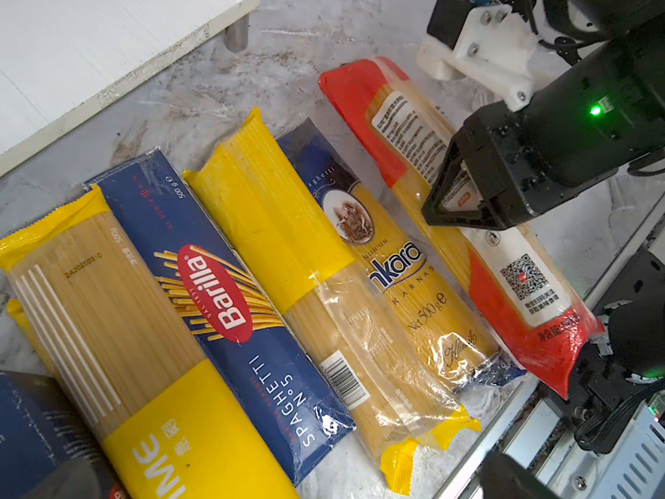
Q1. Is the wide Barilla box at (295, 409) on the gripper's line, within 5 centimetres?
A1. no

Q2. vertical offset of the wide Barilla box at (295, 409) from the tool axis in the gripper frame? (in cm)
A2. down by 12.7 centimetres

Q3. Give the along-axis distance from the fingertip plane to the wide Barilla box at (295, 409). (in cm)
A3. 13.7 centimetres

